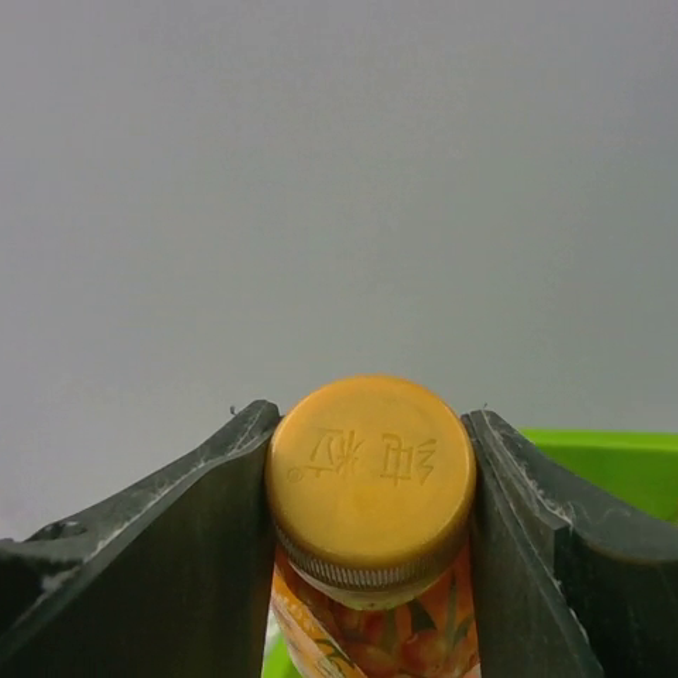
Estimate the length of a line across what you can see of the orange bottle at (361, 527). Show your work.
Actual size ~ 3.2 cm
Opposite edges: (278, 528), (467, 526)
Size in the image = sqrt((467 - 278)**2 + (528 - 526)**2) = 189 px
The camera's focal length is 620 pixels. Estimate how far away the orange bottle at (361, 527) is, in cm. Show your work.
Depth = focal length * actual size / size in the image = 620 * 3.2 / 189 = 10.5 cm
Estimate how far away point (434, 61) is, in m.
0.573
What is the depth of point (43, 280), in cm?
71.8
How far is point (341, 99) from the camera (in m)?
0.596
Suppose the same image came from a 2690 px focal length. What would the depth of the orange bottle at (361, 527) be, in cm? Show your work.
Depth = focal length * actual size / size in the image = 2690 * 3.2 / 189 = 45.5 cm
